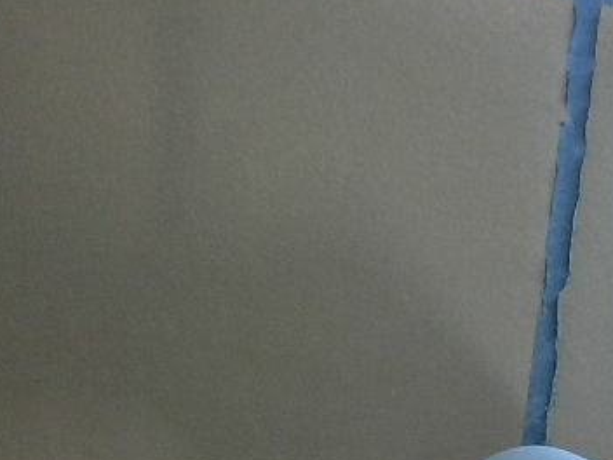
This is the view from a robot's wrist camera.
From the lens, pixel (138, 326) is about 23.5 centimeters away.
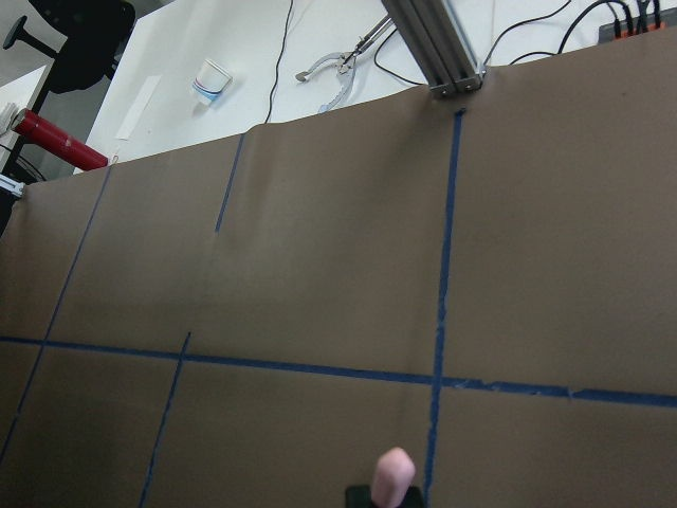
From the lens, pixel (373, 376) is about 55.3 centimeters away.
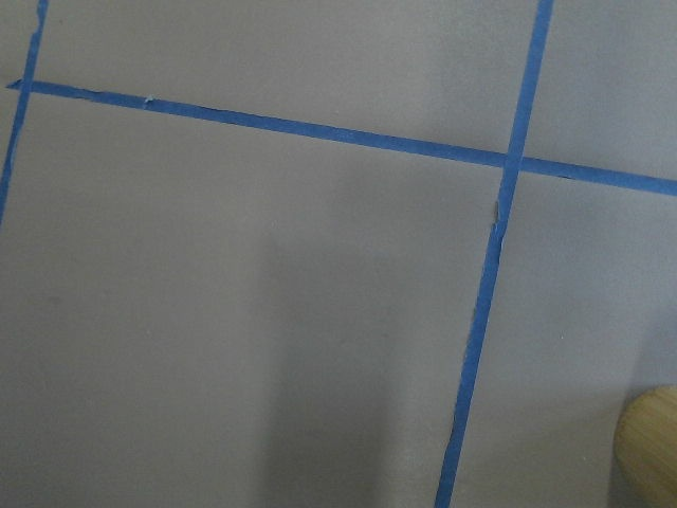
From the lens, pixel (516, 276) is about 34.0 centimeters away.
